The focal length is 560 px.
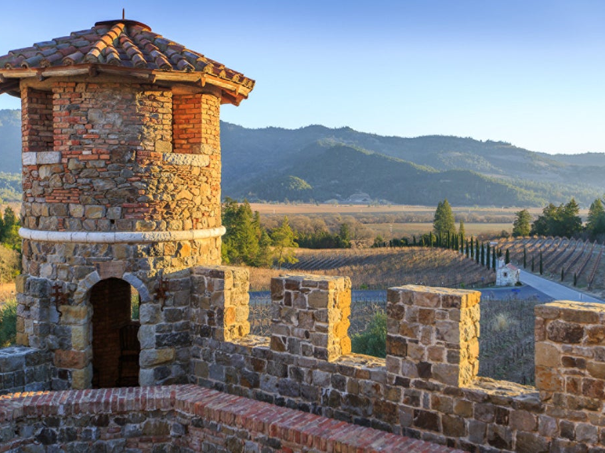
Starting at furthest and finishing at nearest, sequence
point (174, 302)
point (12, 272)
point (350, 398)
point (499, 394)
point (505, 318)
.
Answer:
point (12, 272), point (505, 318), point (174, 302), point (350, 398), point (499, 394)

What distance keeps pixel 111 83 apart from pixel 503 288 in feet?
119

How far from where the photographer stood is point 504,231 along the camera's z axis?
80093mm

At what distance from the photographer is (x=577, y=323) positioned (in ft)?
17.1

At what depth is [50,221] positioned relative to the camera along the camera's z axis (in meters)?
7.89

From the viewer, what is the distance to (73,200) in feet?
25.4

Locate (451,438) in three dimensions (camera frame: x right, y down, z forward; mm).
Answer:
(1556, 2216, 5860)

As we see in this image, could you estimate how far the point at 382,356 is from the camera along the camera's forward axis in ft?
59.9

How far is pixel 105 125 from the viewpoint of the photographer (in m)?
7.68

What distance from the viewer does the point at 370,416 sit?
646 centimetres

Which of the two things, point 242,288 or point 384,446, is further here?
point 242,288

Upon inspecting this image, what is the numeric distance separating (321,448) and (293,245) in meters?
51.3

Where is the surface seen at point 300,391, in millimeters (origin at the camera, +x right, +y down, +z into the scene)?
(-25, 2079, 7031)

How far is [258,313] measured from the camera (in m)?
28.5

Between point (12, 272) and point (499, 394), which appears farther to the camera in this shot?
point (12, 272)

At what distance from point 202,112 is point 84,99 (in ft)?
5.39

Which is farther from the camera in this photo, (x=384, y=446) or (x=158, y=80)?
(x=158, y=80)

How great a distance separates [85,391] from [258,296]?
2923cm

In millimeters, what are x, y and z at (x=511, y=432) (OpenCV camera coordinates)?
(2048, 2022, 5487)

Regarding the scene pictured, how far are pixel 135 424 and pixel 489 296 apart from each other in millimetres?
31376

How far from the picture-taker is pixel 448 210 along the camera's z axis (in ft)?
237

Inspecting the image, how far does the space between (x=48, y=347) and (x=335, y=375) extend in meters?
4.19

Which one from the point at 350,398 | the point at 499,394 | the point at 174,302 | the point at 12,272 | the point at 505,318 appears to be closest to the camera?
the point at 499,394
